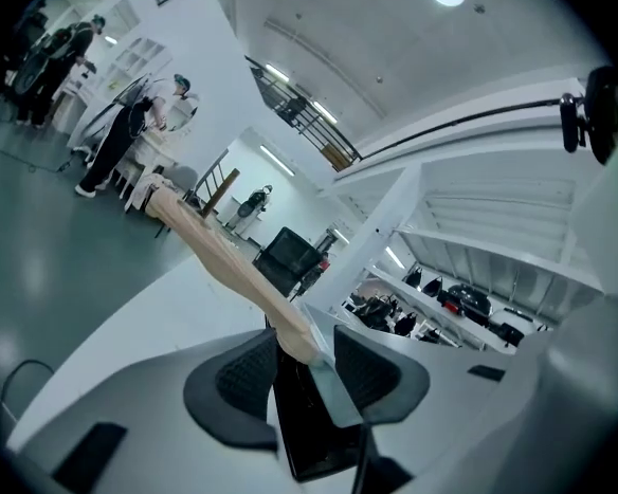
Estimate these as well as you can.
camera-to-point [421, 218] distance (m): 2.24
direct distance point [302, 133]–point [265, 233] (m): 2.79
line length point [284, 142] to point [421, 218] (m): 3.41
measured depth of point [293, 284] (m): 1.58
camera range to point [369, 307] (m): 1.46
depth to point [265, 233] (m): 4.42
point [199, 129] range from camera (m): 1.54
